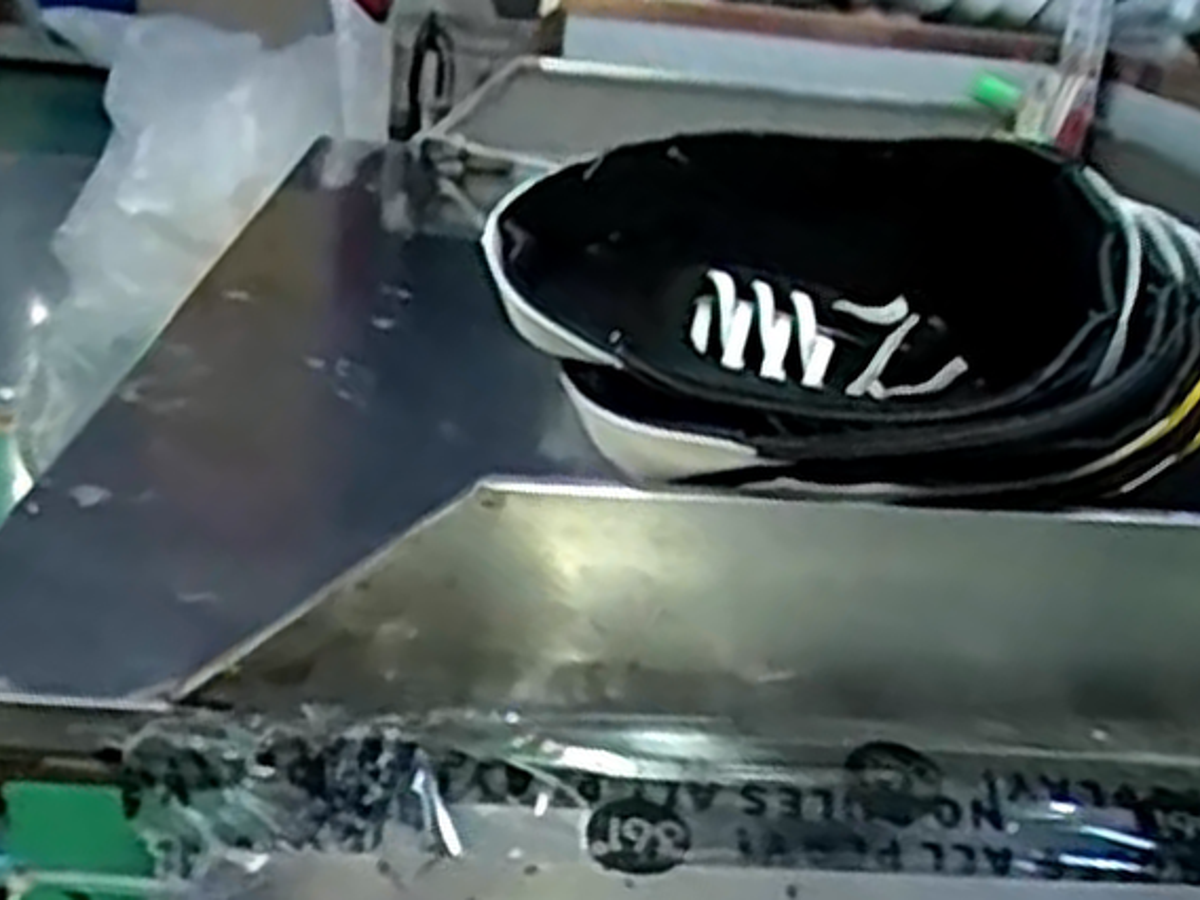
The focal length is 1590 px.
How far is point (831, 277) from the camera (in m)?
0.51
